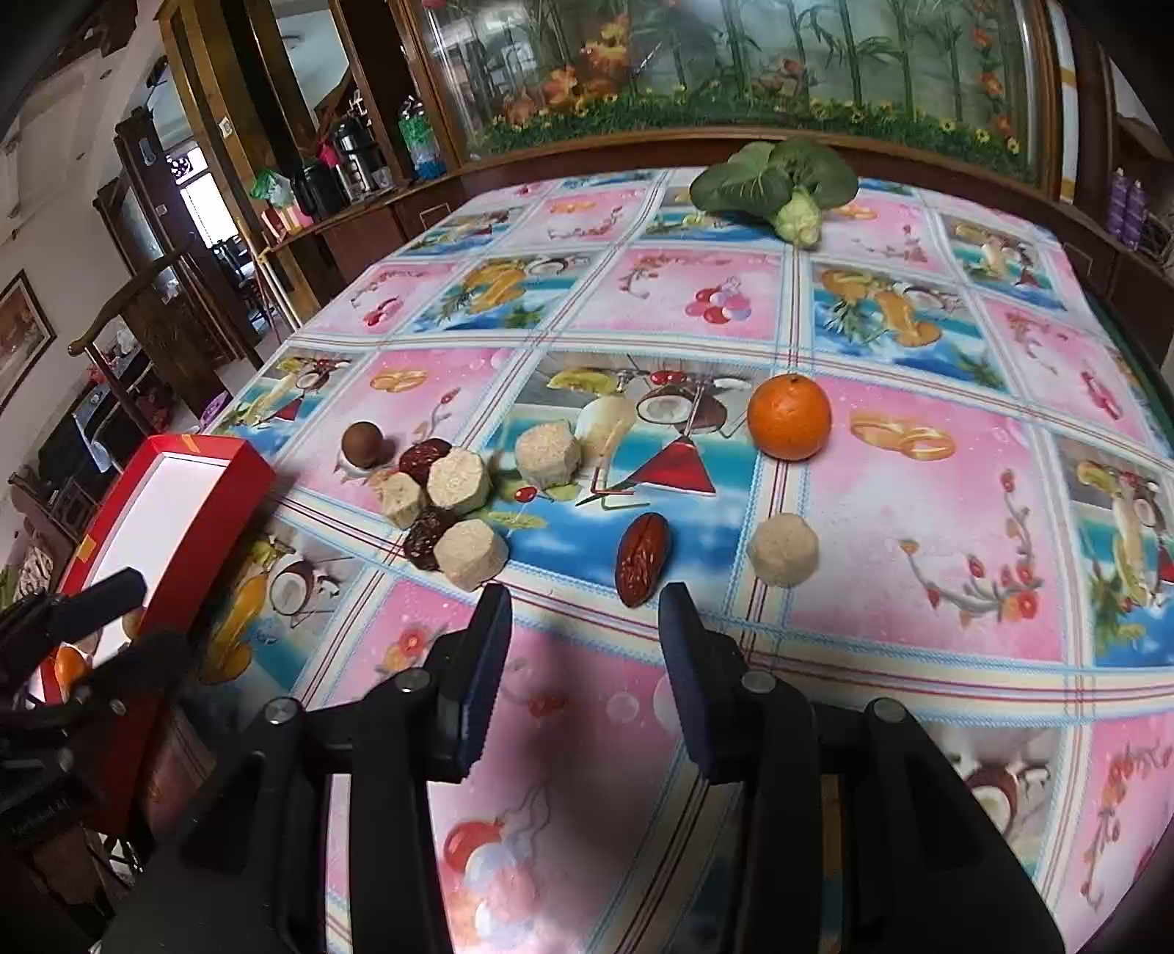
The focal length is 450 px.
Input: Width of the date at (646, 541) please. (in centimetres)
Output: 1.5 centimetres.
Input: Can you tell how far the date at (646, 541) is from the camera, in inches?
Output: 5.6 inches.
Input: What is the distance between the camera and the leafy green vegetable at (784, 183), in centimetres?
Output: 26.0 centimetres.
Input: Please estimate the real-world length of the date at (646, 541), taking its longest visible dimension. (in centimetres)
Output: 3.2 centimetres.
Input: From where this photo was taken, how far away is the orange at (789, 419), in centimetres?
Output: 14.8 centimetres.
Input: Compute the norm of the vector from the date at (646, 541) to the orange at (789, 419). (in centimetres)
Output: 6.8 centimetres.
